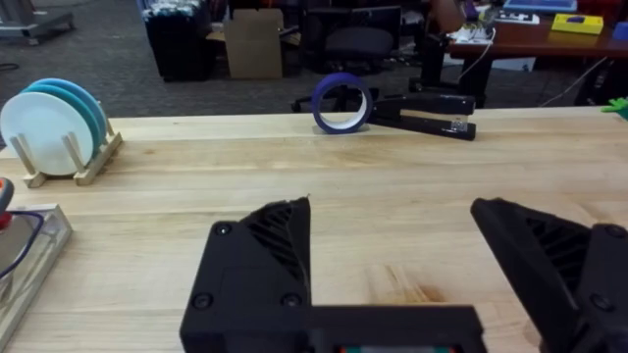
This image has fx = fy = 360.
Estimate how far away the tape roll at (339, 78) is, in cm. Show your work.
Real size ≈ 9.6 cm
Edges: (312, 103), (372, 103)
Size in the image = 372 − 312 = 60 px
Distance from the camera = focal length × real size / size in the image = 360 × 9.6 / 60 = 57.6 cm
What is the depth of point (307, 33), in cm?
218.0
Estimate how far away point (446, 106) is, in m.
0.562
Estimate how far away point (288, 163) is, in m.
0.528
